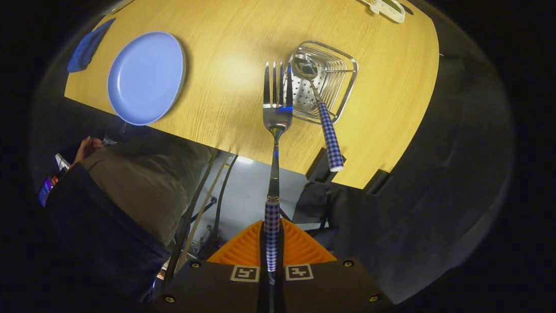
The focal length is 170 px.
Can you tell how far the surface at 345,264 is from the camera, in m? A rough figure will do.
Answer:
0.06 m
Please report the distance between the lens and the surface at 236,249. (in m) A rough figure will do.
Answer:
0.09 m
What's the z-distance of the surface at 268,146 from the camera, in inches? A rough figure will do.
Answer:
12 in
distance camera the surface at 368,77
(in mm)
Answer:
244 mm
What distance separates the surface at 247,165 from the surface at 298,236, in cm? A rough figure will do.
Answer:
112 cm
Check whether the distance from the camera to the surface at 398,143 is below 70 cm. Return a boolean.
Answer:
true
